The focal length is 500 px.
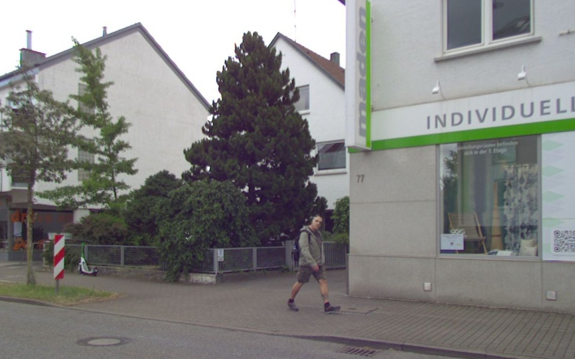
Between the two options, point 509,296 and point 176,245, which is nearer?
point 509,296

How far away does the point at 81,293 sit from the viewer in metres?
11.1

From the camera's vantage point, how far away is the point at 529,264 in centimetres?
906

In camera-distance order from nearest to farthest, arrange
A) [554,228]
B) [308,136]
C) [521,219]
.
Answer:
[554,228]
[521,219]
[308,136]

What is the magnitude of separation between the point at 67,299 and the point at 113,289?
75.4 inches

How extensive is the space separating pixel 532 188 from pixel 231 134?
8813mm

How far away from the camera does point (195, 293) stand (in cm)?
1150

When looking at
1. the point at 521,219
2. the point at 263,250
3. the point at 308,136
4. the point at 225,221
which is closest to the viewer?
the point at 521,219

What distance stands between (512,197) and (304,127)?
7793 mm

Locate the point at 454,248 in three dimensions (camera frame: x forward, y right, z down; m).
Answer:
(9.89, 3.20, 1.31)

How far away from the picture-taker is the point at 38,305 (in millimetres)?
10300

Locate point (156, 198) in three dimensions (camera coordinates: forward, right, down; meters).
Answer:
(14.94, -4.01, 0.56)

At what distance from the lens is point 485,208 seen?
10.7 m

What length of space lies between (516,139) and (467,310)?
12.1 feet

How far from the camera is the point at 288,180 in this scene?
52.3ft

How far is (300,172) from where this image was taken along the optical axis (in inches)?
633

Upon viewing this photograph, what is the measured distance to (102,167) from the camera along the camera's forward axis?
20.9 metres

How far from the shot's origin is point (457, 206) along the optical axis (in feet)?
36.2

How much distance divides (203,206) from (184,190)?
107cm

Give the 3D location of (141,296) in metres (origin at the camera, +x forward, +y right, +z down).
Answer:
(11.02, -3.34, 2.61)

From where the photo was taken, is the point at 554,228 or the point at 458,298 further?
the point at 458,298

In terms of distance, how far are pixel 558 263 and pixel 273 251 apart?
9.74m

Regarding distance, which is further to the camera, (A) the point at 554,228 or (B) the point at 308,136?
(B) the point at 308,136
